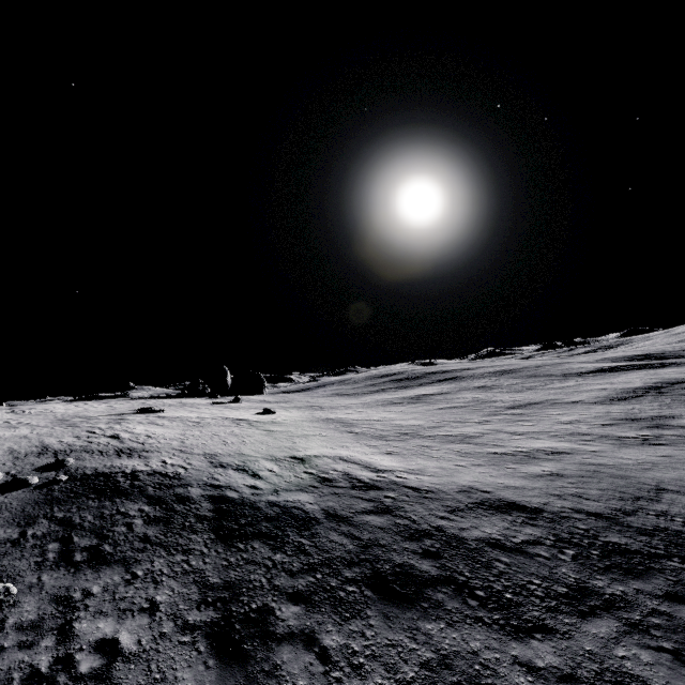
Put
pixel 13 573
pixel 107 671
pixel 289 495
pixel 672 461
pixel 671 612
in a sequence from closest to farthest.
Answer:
pixel 107 671 < pixel 671 612 < pixel 13 573 < pixel 289 495 < pixel 672 461

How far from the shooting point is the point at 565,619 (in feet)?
25.9

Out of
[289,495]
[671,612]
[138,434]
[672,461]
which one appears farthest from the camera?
[138,434]

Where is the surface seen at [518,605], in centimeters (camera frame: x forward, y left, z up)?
(842, -433, -646)

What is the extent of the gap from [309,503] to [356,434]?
13.1 meters

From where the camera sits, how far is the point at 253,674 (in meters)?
6.99

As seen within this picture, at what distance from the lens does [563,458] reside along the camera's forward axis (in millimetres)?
17984

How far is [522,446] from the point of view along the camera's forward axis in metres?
20.7

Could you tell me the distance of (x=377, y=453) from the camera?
21109 mm

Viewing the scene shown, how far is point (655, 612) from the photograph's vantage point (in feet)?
25.8

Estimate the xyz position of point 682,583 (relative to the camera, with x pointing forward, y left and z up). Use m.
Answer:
(8.61, -8.54, -6.07)

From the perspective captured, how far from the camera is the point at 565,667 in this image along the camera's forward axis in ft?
22.2

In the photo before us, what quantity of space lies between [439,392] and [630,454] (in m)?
41.8

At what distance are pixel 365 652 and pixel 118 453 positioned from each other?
16.7 metres

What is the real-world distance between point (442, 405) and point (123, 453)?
3504 centimetres

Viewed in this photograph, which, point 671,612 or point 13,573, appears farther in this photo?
point 13,573

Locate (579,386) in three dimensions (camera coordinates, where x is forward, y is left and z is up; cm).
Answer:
(4219, -2920, -547)

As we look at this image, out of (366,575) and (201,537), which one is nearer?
(366,575)

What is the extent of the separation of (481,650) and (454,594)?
1.63 meters

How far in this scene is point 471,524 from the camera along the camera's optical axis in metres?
12.1

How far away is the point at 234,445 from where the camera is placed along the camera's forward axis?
2138 cm

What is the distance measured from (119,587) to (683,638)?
1332cm

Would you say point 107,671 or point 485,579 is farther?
point 485,579
